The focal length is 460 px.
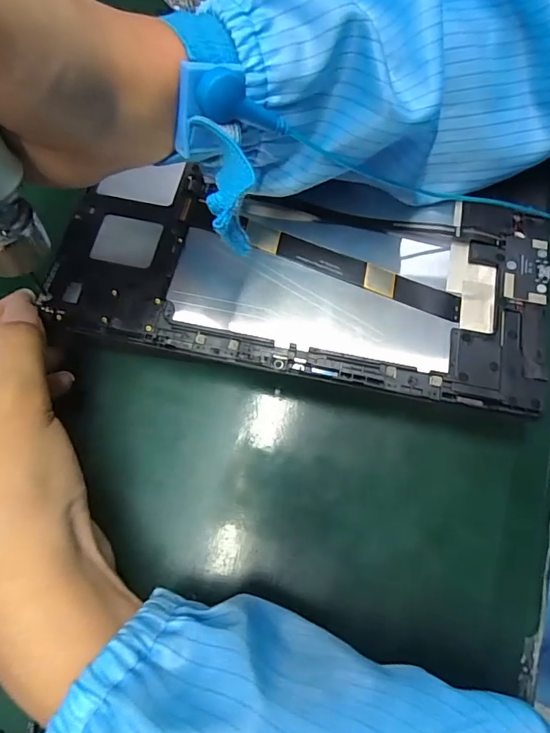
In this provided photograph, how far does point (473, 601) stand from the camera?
206mm

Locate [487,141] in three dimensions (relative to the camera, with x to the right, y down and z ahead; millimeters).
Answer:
(100, -106, 213)

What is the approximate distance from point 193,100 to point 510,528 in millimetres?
226

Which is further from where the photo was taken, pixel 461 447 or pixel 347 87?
pixel 461 447

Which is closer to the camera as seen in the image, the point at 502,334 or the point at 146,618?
the point at 146,618

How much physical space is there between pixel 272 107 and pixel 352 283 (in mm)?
87

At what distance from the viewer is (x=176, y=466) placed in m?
0.223

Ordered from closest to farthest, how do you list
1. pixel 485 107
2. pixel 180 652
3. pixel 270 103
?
pixel 180 652 → pixel 270 103 → pixel 485 107

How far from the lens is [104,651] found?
5.34 inches

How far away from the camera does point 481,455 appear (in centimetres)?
22.5

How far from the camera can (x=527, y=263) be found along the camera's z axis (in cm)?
22.6

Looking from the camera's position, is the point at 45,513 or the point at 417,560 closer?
the point at 45,513

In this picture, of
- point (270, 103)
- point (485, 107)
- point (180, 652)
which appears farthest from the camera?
point (485, 107)

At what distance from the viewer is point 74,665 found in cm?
13.3

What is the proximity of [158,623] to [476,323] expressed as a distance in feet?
0.602

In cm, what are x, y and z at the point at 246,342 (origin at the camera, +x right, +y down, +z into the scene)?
(-1.3, -1.1, 21.6)

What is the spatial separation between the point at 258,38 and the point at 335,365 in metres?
0.131

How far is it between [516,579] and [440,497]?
1.88 inches

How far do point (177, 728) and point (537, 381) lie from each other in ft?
0.628

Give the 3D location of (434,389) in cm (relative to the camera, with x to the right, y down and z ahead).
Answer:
(7.3, 1.1, 20.8)

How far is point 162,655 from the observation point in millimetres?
140

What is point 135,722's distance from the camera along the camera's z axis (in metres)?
0.119

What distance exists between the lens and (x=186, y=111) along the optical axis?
15.9 centimetres
